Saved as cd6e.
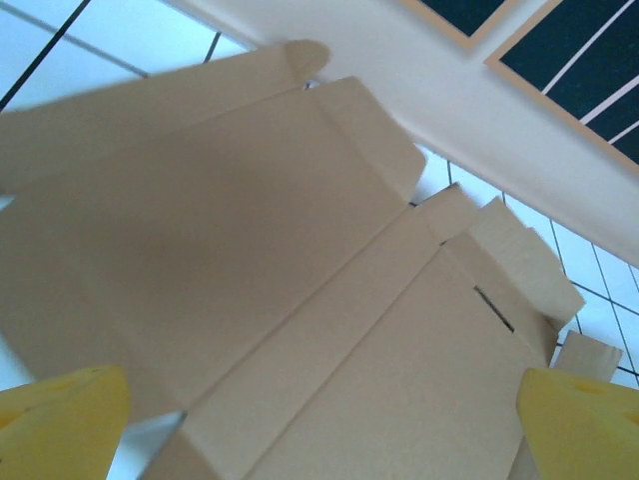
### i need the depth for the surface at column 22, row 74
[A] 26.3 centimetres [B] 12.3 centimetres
A

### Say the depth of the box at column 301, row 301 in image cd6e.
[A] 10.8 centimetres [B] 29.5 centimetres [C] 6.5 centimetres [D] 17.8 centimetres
B

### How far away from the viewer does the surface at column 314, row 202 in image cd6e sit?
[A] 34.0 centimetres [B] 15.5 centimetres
A

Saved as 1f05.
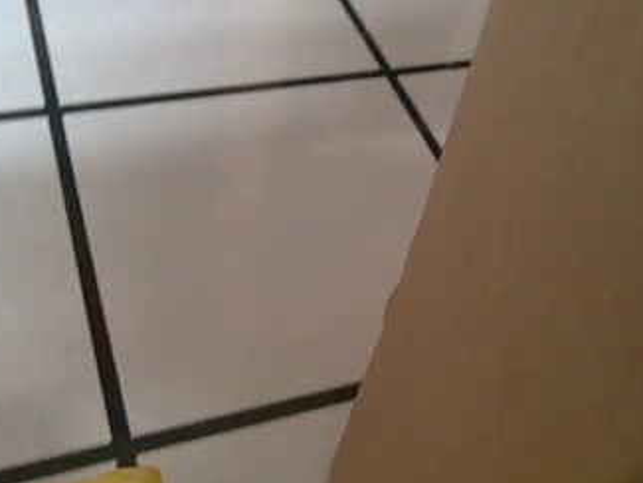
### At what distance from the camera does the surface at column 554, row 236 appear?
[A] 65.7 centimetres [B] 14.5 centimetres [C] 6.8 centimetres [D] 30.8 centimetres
C

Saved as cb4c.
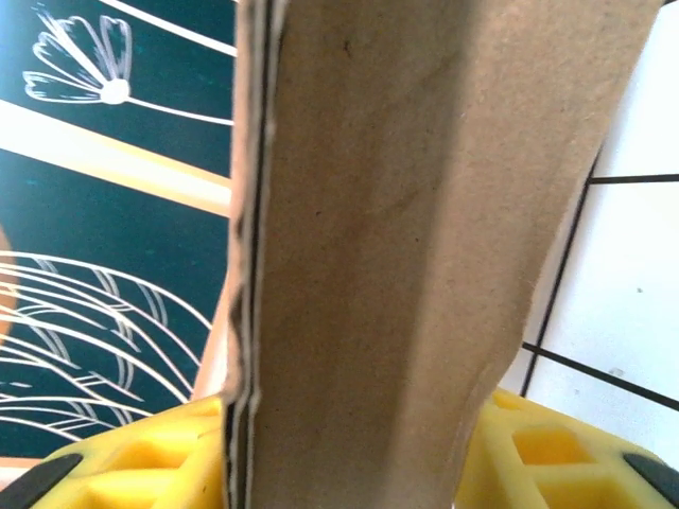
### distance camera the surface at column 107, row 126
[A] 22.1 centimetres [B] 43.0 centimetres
B

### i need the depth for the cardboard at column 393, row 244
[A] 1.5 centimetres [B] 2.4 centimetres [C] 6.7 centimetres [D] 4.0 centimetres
C

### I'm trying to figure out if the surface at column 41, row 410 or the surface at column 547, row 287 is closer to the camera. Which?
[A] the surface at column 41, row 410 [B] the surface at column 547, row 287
B

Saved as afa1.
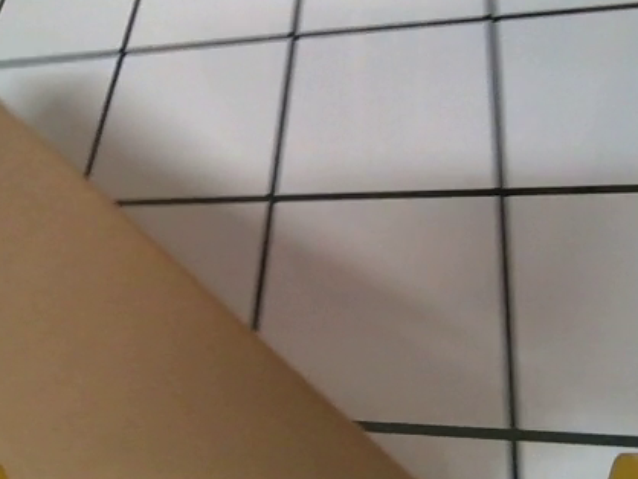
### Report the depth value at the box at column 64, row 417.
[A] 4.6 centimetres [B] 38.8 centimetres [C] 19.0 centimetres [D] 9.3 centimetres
C

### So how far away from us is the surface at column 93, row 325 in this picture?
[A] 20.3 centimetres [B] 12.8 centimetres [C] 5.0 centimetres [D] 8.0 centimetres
A

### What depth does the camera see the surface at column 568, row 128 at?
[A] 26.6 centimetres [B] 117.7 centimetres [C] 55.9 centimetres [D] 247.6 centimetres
A

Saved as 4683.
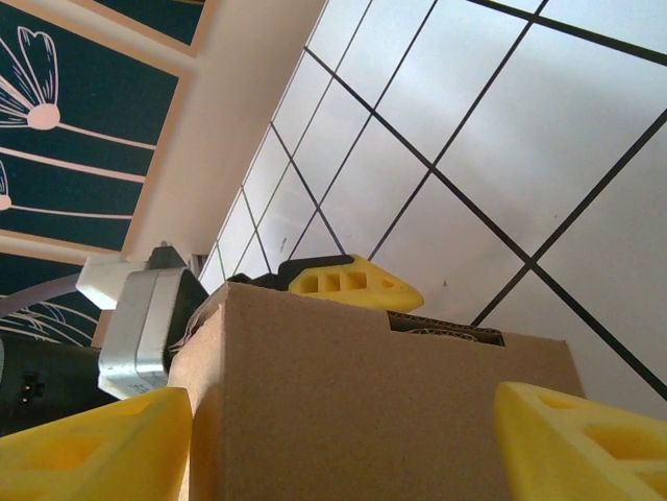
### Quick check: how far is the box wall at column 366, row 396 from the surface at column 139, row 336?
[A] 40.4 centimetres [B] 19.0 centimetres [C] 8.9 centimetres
C

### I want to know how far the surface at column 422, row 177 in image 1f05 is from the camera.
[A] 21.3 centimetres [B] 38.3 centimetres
A

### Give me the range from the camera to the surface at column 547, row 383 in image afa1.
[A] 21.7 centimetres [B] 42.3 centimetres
A

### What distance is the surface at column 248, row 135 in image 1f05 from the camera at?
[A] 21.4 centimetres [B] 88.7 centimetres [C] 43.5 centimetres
A

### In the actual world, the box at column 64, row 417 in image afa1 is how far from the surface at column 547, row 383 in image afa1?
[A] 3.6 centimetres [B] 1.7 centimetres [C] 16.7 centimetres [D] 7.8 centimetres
C

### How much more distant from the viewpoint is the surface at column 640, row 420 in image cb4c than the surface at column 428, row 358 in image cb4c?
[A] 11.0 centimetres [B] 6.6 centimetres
A

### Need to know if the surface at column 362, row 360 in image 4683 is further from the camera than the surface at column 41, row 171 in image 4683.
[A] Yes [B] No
B

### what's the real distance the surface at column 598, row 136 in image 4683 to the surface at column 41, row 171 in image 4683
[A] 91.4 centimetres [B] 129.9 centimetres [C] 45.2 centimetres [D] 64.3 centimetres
D

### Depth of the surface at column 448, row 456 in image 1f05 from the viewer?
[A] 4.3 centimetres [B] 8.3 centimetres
B

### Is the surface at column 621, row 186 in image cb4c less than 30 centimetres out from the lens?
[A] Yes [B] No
A

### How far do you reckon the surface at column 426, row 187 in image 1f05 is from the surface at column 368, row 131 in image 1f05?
2.5 centimetres

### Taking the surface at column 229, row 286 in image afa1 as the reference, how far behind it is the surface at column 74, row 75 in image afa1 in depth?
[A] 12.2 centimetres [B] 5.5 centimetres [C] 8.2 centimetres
C

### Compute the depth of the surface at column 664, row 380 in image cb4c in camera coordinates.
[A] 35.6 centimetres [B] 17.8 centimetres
B

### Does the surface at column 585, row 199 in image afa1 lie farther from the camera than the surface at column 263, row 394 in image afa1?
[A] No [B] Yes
B

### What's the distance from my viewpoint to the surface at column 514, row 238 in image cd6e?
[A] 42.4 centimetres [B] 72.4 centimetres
A

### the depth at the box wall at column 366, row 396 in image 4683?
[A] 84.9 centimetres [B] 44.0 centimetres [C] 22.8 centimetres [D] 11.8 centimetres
D

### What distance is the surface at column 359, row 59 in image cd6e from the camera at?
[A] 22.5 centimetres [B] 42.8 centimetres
B

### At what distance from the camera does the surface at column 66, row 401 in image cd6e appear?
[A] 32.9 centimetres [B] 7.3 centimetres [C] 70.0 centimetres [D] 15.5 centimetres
B

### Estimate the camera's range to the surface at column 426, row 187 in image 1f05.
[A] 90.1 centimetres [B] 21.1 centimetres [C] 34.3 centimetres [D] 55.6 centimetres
B

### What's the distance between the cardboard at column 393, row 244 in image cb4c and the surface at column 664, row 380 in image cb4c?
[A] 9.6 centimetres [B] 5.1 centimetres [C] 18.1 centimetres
C

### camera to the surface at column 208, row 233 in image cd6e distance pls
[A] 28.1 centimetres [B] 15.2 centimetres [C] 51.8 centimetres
A

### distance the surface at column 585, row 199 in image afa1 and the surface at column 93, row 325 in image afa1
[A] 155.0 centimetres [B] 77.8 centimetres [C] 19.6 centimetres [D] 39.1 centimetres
C

